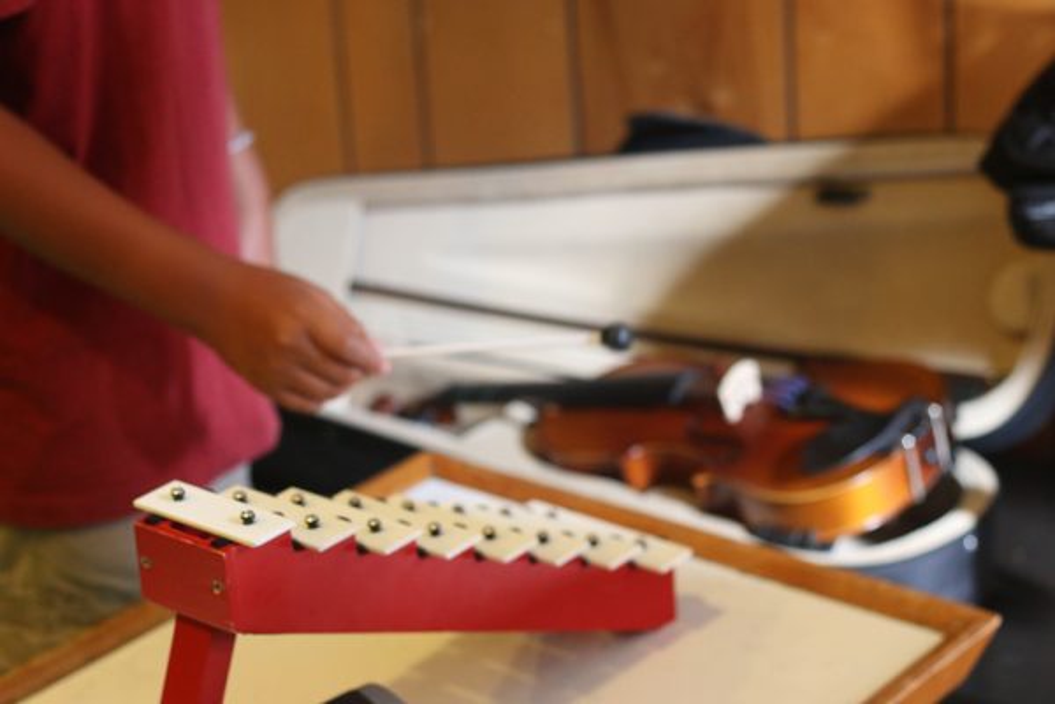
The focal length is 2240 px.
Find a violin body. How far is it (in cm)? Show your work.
Position in the image: (776, 449)
Edge pixels: (533, 449), (948, 446)
Apparent span = sqrt((948 - 533)^2 + (449 - 446)^2) = 415 px
Physical span ≈ 31.5 cm
Distance = focal length * physical span / apparent span = 2240 * 31.5 / 415 = 170.0 cm
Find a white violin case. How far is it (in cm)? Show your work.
Position in the image: (693, 293)
Edge pixels: (282, 256), (1052, 330)
Apparent span = sqrt((1052 - 282)^2 + (330 - 256)^2) = 774 px
Physical span ≈ 67.0 cm
Distance = focal length * physical span / apparent span = 2240 * 67.0 / 774 = 193.9 cm
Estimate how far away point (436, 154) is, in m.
2.26
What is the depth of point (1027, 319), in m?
1.82
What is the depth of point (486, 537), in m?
1.27
